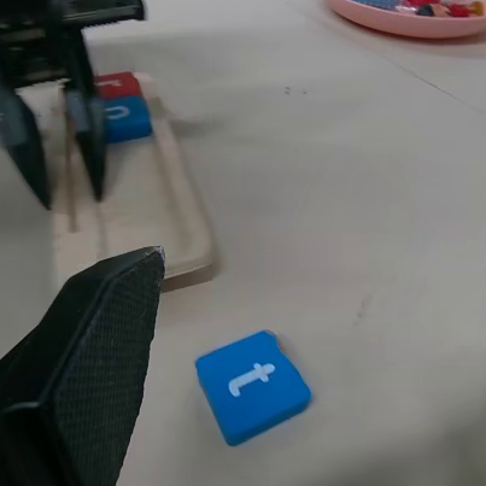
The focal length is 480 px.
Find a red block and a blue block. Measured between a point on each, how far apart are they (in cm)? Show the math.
Red block: at (116, 86), depth ≈ 27.8 cm
Blue block: at (256, 388), depth ≈ 15.2 cm
Gap across the image ≈ 15.8 cm
Depth gap = 27.8 - 15.2 = 12.6 cm
Total distance = sqrt(gap across the image^2 + depth gap^2) = sqrt(15.8^2 + 12.6^2) = 20.2 cm
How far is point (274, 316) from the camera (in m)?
0.180
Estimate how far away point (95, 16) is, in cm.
22.0
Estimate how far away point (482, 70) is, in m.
0.366
